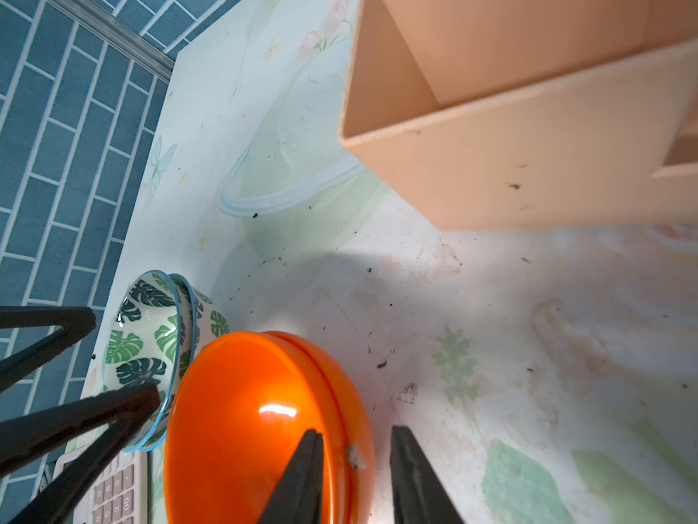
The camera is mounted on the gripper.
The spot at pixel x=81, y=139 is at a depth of 53.5 cm.
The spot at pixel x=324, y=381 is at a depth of 11.9 cm.
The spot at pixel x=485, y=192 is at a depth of 11.3 cm.
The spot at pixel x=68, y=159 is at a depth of 52.4 cm.
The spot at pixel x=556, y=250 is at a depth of 13.6 cm.
